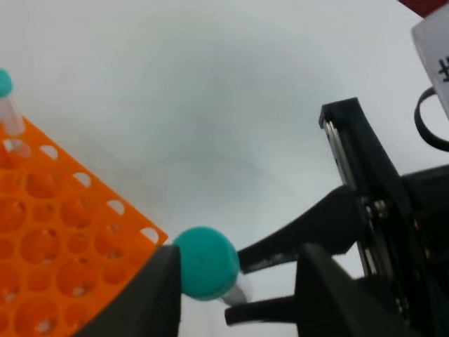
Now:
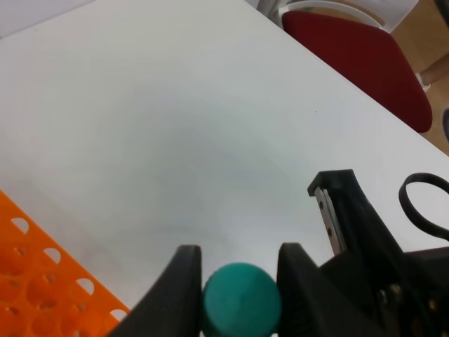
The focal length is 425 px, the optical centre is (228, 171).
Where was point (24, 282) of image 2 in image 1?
[58, 205]
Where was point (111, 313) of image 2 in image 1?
[142, 231]
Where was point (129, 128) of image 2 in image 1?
[149, 56]
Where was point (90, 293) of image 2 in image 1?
[121, 213]
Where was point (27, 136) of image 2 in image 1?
[50, 68]
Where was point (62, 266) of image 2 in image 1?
[92, 189]
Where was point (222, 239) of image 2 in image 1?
[248, 163]
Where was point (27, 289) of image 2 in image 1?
[60, 211]
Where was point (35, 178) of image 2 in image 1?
[61, 109]
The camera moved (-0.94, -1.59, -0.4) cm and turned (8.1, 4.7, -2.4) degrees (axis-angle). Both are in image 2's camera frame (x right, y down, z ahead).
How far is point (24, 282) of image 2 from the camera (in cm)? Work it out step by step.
Match in image 1: (58, 205)
Lens distortion: small
Corrected for the turn = (58, 205) rotated by (-8.1, -4.7, 2.4) degrees = (9, 261)
Parallax in y = 261 - 282 = -21 px
Pixels from centre = 261 - 171 = 90 px
Depth = (focal length × move down - pixels from centre × move ahead) / parallax = (425 × (-1.59) - 90 × (-0.4)) / (-21) = (-675.75 - (-36)) / (-21) = -639.75 / (-21) = 30.5 cm
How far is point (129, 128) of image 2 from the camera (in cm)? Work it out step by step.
Match in image 1: (149, 56)
Lens distortion: small
Corrected for the turn = (149, 56) rotated by (-8.1, -4.7, 2.4) degrees = (119, 113)
Parallax in y = 113 - 128 = -15 px
Pixels from centre = 113 - 171 = -58 px
Depth = (focal length × move down - pixels from centre × move ahead) / parallax = (425 × (-1.59) - (-58) × (-0.4)) / (-15) = (-675.75 - 23.2) / (-15) = -698.95 / (-15) = 46.6 cm
